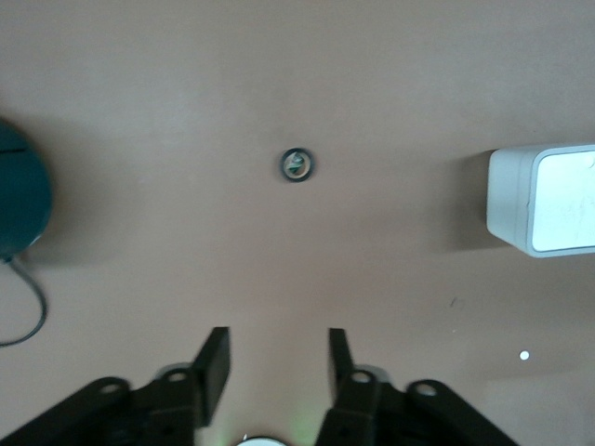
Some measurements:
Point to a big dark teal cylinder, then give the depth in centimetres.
19,199, 50 cm
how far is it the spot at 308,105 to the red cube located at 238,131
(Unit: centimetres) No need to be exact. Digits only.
no red cube visible
